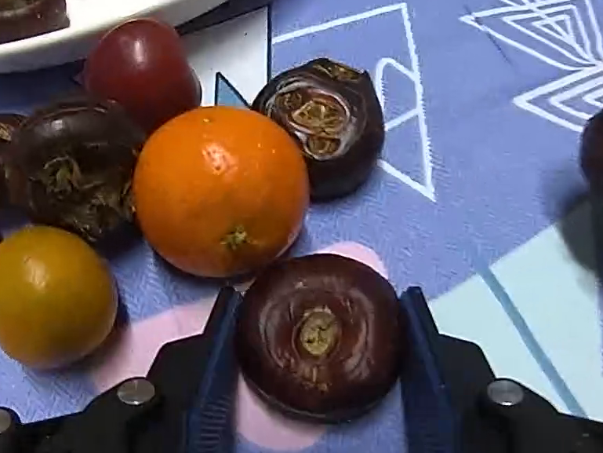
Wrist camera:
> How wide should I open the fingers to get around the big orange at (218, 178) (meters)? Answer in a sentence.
For the big orange at (218, 178), the width is 0.042 meters.
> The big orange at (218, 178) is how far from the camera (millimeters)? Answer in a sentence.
The depth of the big orange at (218, 178) is 104 millimeters.
